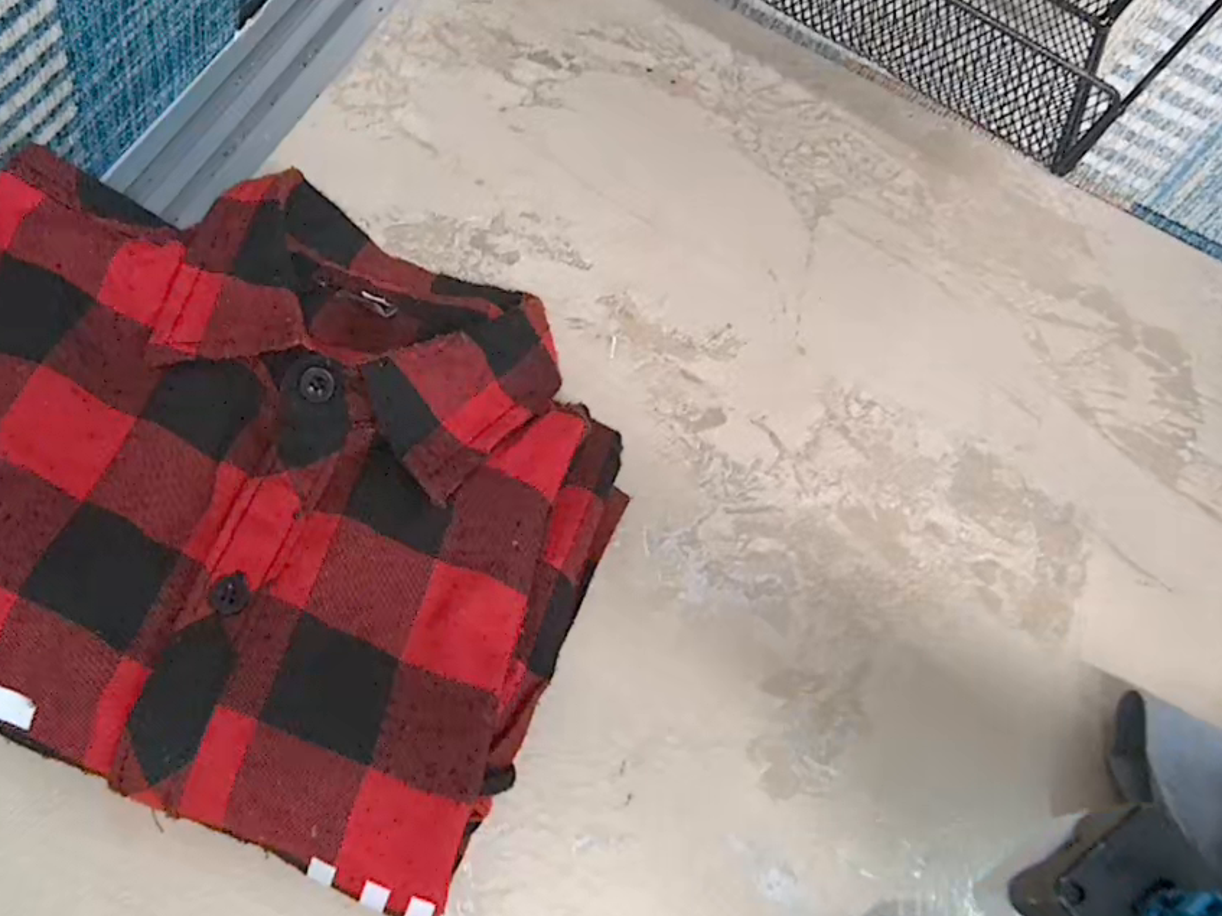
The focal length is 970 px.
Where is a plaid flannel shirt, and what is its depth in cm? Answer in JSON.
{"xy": [207, 508], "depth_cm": 34.0}
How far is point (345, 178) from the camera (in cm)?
46.8
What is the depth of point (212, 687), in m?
0.307
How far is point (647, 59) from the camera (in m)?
0.553
